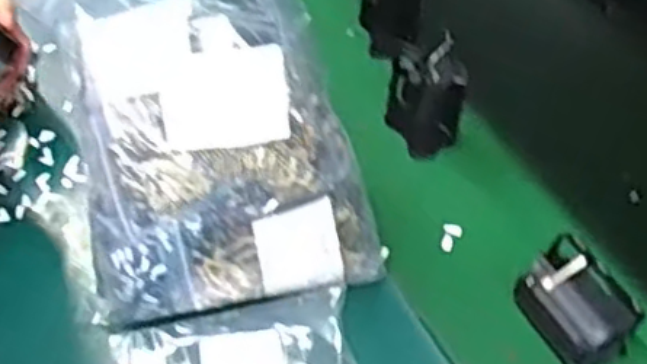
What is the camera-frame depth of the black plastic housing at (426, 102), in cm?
62.0
